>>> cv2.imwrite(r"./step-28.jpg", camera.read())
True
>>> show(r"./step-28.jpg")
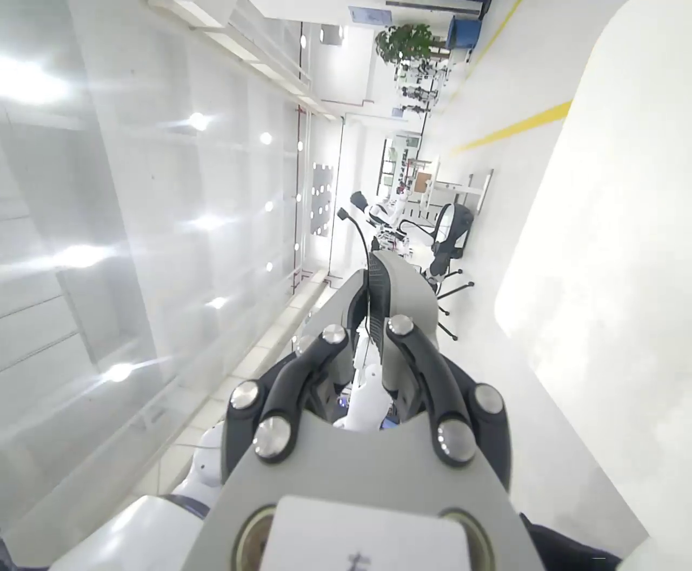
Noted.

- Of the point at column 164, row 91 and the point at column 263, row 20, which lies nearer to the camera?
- Looking at the point at column 164, row 91 and the point at column 263, row 20, the camera sits closer to the point at column 164, row 91.
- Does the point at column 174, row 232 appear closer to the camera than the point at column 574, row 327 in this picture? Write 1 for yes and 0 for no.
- 0
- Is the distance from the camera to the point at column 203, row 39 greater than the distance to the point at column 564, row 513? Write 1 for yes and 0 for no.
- 1
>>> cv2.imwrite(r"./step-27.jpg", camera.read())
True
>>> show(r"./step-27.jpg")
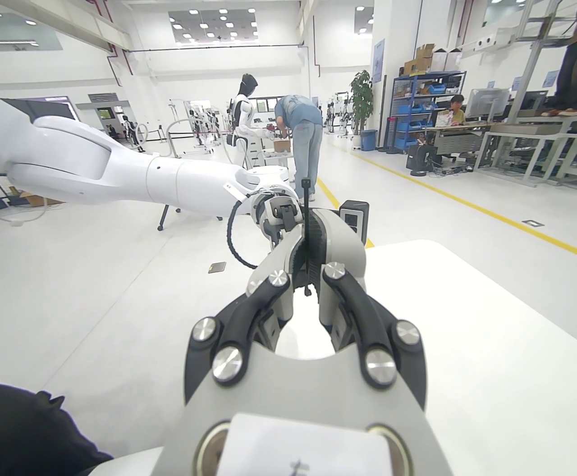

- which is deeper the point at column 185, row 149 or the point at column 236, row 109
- Comparing the point at column 185, row 149 with the point at column 236, row 109, the object at greater depth is the point at column 185, row 149.
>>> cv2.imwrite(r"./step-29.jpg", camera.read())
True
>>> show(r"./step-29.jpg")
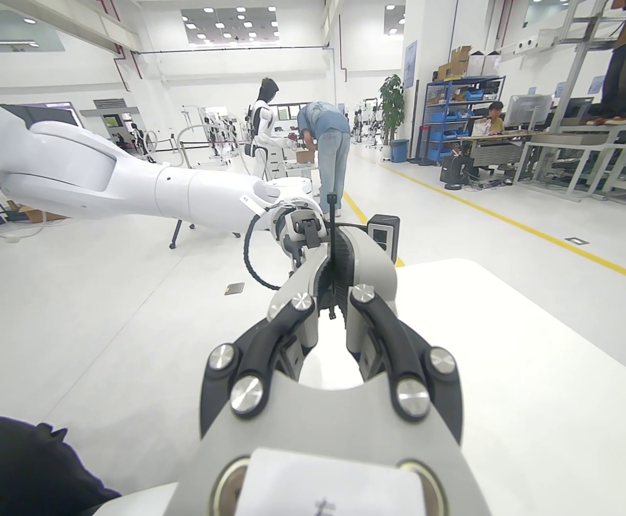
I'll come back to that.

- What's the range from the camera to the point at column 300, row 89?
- The distance between the camera and the point at column 300, row 89 comes out to 19.0 ft.
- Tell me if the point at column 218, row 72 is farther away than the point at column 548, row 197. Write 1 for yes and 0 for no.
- 1
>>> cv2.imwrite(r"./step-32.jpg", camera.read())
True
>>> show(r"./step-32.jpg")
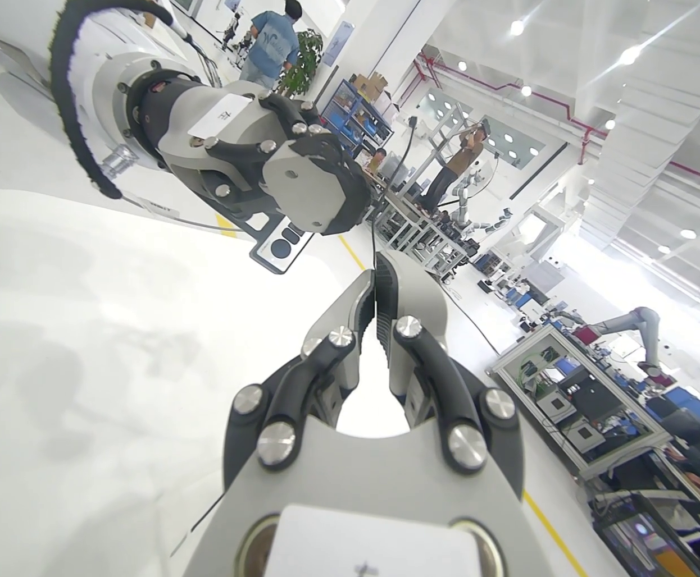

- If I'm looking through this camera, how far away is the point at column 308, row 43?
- The distance between the lens and the point at column 308, row 43 is 13.9 ft.
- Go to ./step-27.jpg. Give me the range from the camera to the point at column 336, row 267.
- The scene depth at the point at column 336, row 267 is 0.3 ft.
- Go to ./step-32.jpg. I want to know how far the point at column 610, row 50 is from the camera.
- In camera coordinates, the point at column 610, row 50 has a depth of 9.9 ft.
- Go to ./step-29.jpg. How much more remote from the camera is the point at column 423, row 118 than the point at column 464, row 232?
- With the point at column 464, row 232 set to zero depth, the point at column 423, row 118 sits at 7.7 ft.
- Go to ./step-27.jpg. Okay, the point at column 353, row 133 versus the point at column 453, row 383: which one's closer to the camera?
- When the point at column 353, row 133 and the point at column 453, row 383 are compared by distance to the camera, the closer is the point at column 453, row 383.
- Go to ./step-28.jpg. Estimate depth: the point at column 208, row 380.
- The scene depth at the point at column 208, row 380 is 16.6 ft.
